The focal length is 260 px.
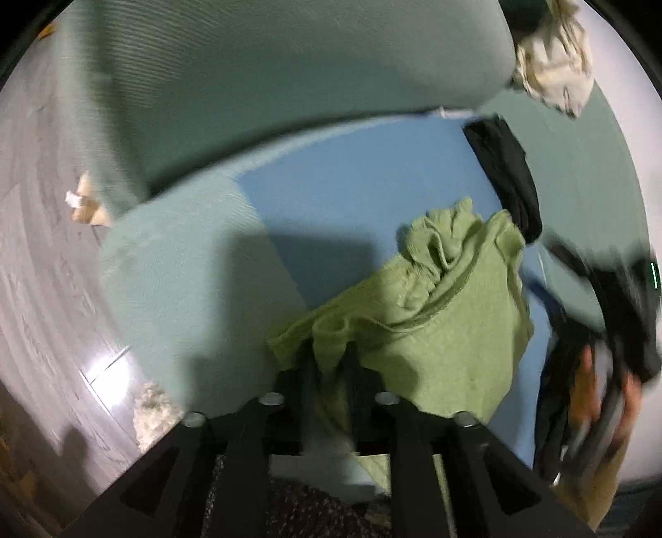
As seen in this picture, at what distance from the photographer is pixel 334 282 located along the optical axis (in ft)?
0.494

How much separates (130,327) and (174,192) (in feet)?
0.233

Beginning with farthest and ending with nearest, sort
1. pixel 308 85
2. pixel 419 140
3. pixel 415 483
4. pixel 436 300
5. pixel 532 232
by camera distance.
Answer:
pixel 532 232 → pixel 419 140 → pixel 436 300 → pixel 308 85 → pixel 415 483

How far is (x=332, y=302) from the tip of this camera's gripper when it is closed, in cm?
2.3

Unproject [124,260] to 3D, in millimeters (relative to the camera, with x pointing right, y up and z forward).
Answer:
(-96, 9, 92)

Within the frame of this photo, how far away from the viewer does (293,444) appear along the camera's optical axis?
62 mm

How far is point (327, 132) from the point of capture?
0.173m

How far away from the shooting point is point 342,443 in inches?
5.20

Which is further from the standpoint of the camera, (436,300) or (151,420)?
(436,300)

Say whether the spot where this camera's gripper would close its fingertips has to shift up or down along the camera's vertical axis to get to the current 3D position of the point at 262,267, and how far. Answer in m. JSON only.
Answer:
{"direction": "up", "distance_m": 0.040}

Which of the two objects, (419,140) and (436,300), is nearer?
(436,300)

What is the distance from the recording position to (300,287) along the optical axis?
0.454ft

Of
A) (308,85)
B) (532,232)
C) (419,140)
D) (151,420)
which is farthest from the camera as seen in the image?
(532,232)

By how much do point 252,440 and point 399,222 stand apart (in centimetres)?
17.8

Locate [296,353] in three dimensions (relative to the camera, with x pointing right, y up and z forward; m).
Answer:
(-0.014, -0.033, 0.109)

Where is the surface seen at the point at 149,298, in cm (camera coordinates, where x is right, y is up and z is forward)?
(-8.2, -0.9, 9.7)

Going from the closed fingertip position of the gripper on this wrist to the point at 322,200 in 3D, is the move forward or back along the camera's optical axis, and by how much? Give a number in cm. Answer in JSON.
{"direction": "forward", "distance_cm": 2.7}

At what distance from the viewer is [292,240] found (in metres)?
0.141

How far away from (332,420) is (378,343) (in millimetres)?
50

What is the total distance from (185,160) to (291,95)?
2.86 inches

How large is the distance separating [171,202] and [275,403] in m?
0.107

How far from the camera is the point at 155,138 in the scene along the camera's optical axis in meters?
0.080

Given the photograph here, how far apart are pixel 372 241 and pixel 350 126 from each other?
10.5 cm

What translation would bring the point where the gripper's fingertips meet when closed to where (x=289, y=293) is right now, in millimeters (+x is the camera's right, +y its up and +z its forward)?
(-20, 27, 4)

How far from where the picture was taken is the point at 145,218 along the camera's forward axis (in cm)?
10.1

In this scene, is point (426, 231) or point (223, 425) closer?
point (223, 425)

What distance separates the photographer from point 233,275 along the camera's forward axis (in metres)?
0.121
